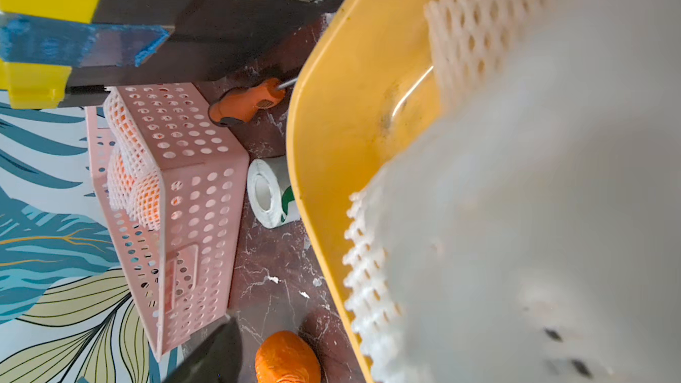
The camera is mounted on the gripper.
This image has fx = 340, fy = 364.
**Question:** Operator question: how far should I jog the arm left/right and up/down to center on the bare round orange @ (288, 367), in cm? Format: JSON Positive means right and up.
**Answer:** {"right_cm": -7.7, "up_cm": -19.1}

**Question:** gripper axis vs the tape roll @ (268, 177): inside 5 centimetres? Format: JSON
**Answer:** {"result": false}

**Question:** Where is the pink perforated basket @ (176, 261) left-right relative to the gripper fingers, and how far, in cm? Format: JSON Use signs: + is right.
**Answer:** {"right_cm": -19.5}

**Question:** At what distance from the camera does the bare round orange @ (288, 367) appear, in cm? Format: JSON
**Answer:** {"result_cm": 28.3}

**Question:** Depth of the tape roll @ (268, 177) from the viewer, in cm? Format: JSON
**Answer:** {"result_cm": 26.8}

